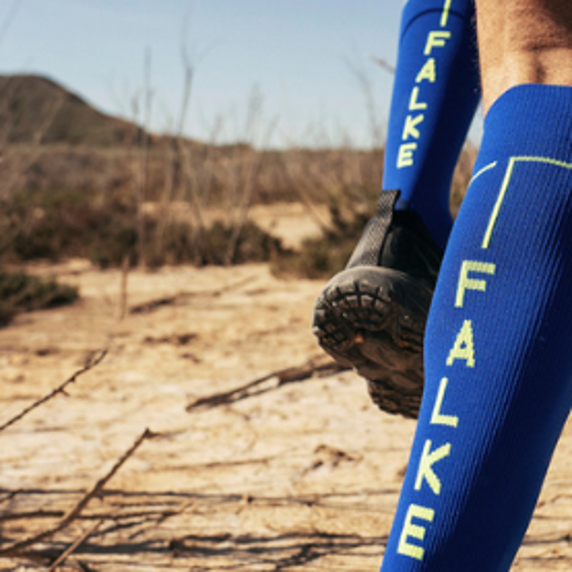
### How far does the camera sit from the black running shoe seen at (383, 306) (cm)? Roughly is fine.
104 cm, roughly.

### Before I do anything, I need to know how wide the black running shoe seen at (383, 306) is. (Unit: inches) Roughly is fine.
4 in

